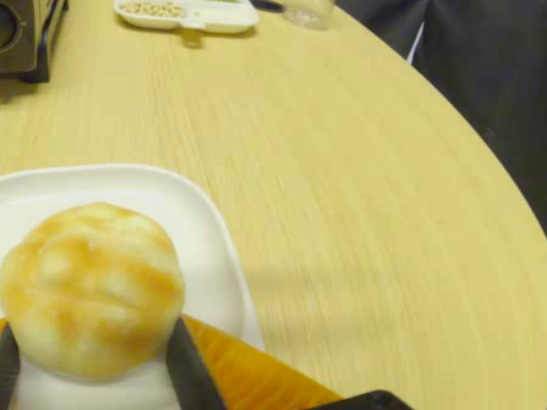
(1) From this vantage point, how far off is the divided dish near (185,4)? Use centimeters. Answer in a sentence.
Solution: The camera depth at the divided dish near (185,4) is 36.2 cm.
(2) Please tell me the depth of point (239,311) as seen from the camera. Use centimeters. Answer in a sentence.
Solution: By my estimate, point (239,311) is 16.5 cm from the camera.
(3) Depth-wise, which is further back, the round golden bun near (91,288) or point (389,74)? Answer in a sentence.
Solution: Between the round golden bun near (91,288) and point (389,74), the more distant from the lens is point (389,74).
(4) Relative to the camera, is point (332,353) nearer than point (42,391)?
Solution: nope
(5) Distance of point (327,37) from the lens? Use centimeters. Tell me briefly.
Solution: From the lens, point (327,37) is about 41.6 cm away.
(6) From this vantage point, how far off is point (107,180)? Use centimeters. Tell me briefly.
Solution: Point (107,180) lies at roughly 19.4 cm from the camera.
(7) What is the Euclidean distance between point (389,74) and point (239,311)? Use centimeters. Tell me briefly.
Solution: Straight-line distance, point (389,74) to point (239,311): 33.4 cm.
